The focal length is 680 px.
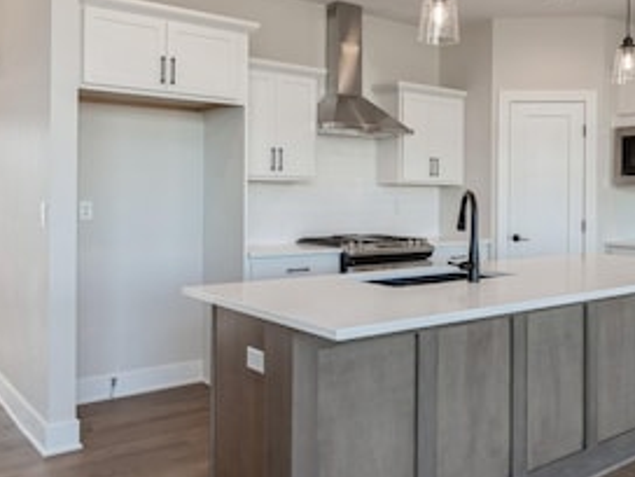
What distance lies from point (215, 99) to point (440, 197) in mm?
2456

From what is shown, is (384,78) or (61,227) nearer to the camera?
(61,227)

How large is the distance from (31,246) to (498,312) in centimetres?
263

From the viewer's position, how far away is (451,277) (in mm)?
3027

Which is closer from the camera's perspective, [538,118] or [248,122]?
[248,122]

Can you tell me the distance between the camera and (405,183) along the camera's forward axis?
5461mm

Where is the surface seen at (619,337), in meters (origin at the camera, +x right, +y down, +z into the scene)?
(1.40, 0.46, 3.01)

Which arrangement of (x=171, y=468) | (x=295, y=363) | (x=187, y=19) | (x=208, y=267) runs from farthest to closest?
(x=208, y=267)
(x=187, y=19)
(x=171, y=468)
(x=295, y=363)

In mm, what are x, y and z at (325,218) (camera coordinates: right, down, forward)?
(90, -160, 5280)

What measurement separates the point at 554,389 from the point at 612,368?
422 mm

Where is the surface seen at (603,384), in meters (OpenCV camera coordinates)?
(1.29, 0.66, 2.95)

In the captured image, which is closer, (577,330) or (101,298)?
(577,330)

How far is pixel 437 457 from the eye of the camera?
243 centimetres

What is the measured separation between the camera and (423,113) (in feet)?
17.8

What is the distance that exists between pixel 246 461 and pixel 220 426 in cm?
24

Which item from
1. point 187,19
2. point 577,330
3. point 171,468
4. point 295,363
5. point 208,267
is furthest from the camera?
point 208,267

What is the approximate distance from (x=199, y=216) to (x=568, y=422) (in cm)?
289

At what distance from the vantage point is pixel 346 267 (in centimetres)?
458

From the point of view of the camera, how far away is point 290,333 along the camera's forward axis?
214cm

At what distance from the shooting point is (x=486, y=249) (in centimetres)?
546

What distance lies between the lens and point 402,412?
233 centimetres

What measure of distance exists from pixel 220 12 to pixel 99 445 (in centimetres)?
281

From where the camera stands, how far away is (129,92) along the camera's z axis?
12.6 ft
